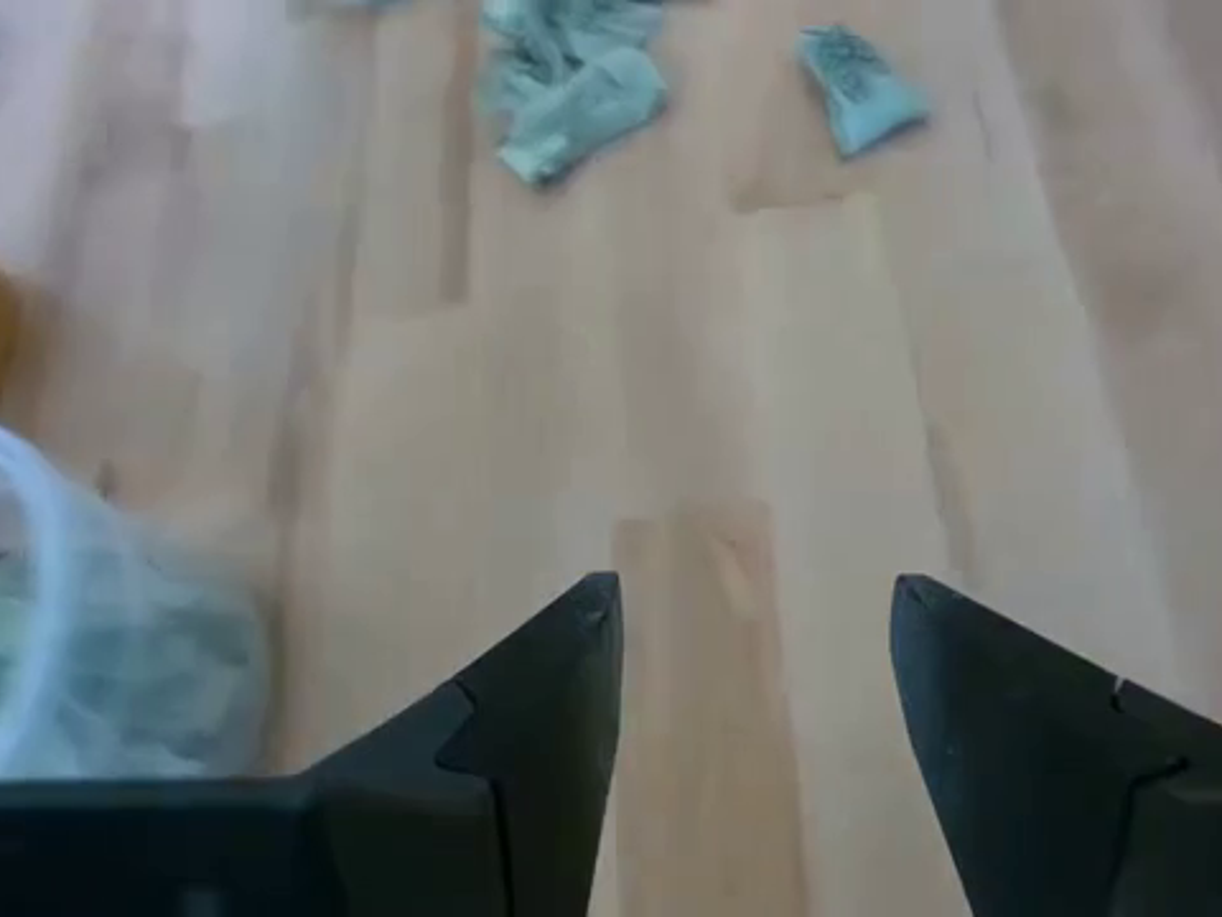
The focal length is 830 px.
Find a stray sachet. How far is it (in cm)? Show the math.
Location: (607, 103)
Edge pixels: (501, 161), (656, 68)
Apparent size = sqrt((656 - 501)**2 + (161 - 68)**2) = 181 px
Actual size ~ 6.0 cm
Depth = focal length * actual size / apparent size = 830 * 6.0 / 181 = 27.5 cm
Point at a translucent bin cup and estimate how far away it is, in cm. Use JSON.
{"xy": [120, 627], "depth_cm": 16.8}
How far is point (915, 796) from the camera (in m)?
0.186
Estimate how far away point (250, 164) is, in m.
0.309
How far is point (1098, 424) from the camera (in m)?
0.206
